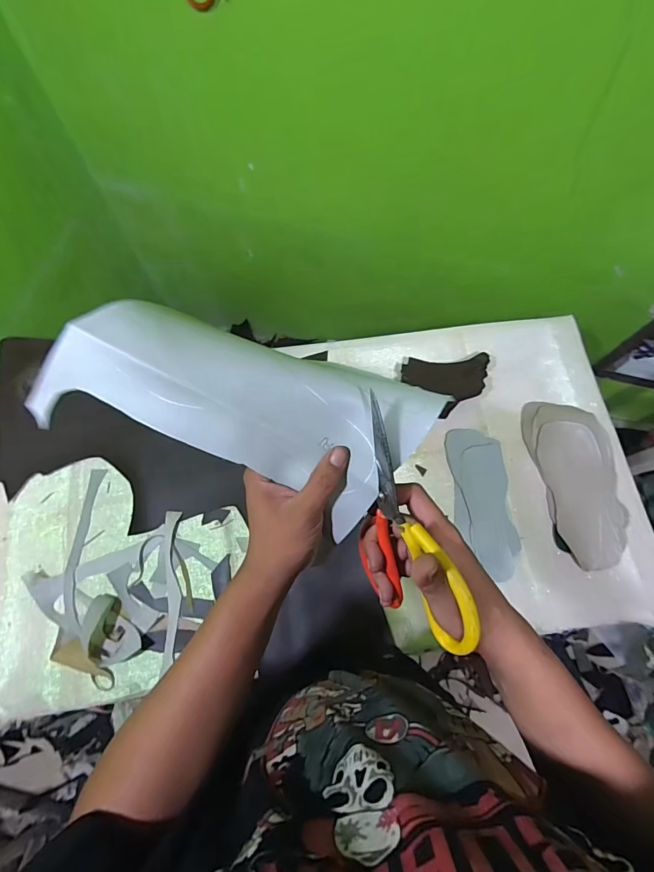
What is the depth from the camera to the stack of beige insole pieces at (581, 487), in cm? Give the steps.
Opposite edges: (549, 402), (603, 570)
True size across the view ≈ 33.1 cm
Apparent size = sqrt((603 - 549)^2 + (570 - 402)^2) = 176 px
Focal length ≈ 410 px
Depth = focal length * true size / apparent size = 410 * 33.1 / 176 = 77.1 cm
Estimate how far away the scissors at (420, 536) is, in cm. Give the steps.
Opposite edges: (371, 413), (480, 638)
True size across the view ≈ 20.1 cm
Apparent size = sqrt((480 - 371)^2 + (638 - 413)^2) = 250 px
Depth = focal length * true size / apparent size = 410 * 20.1 / 250 = 33.0 cm
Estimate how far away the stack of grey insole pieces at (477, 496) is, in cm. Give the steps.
Opposite edges: (466, 428), (498, 582)
True size across the view ≈ 29.2 cm
Apparent size = sqrt((498 - 466)^2 + (582 - 428)^2) = 157 px
Depth = focal length * true size / apparent size = 410 * 29.2 / 157 = 76.3 cm
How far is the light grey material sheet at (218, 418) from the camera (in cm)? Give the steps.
Opposite edges: (58, 334), (396, 467)
True size across the view ≈ 29.2 cm
Apparent size = sqrt((396 - 58)^2 + (467 - 334)^2) = 363 px
Depth = focal length * true size / apparent size = 410 * 29.2 / 363 = 33.0 cm
